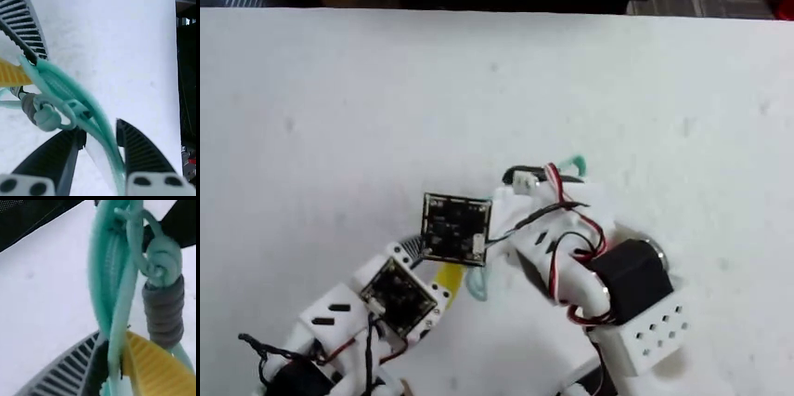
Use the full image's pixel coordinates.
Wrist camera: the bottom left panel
(1) Give me the depth of the surface at (37,261).
Options: 0.502 m | 1.170 m | 0.766 m
Solution: 0.502 m
(2) What is the depth value of the teal pouch seen at (110,252)?
Options: 0.177 m | 0.267 m | 0.117 m | 0.077 m
Solution: 0.117 m
(3) Given the surface at (6,315) and the surface at (3,251), return the one closer to the camera.
Options: the surface at (6,315) | the surface at (3,251)
Solution: the surface at (6,315)
(4) What depth would a depth sensor at the camera report for the surface at (119,243)?
Options: 0.060 m | 0.117 m
Solution: 0.117 m
(5) Camera distance of the surface at (79,302)?
Options: 0.400 m | 0.648 m
Solution: 0.400 m
(6) Estimate how far from the lens the surface at (77,265) is.
Options: 0.305 m | 0.460 m | 0.694 m
Solution: 0.460 m
(7) I'd like the distance from the camera to the surface at (54,283).
Options: 1.404 m | 2.490 m | 0.446 m | 0.792 m
Solution: 0.446 m
